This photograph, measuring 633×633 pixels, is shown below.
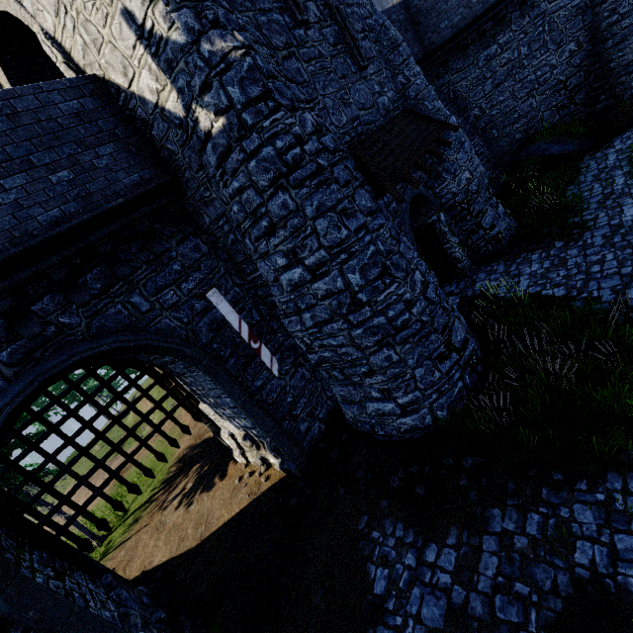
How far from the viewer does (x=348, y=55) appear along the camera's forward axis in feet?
30.8

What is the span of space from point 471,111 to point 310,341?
17506mm

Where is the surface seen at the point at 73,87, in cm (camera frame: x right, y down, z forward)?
(-517, -487, 673)

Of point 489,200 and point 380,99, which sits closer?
point 380,99

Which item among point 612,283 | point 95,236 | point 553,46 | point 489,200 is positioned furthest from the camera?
point 553,46

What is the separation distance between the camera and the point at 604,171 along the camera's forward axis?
13.0 metres

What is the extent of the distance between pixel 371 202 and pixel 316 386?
6.06 meters

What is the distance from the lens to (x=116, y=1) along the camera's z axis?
5.78m

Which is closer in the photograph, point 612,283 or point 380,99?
point 612,283

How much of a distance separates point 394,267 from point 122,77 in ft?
23.5

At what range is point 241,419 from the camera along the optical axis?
9.94 m

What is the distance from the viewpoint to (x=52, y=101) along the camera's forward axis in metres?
6.43

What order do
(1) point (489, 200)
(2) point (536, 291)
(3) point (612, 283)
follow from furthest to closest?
(1) point (489, 200)
(2) point (536, 291)
(3) point (612, 283)

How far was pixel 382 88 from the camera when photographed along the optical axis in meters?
10.5

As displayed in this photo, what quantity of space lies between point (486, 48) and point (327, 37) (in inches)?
504

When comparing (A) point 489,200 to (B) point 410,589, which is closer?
(B) point 410,589

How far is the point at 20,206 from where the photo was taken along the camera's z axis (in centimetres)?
578

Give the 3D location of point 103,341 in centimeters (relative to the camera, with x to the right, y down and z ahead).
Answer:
(-438, 52, 651)

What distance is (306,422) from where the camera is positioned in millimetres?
9977

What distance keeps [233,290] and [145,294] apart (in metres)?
2.33

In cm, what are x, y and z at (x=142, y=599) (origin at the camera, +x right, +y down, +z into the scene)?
(-487, 795, 888)

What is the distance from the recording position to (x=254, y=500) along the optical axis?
10.2 meters

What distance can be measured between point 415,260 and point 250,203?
4.07 m
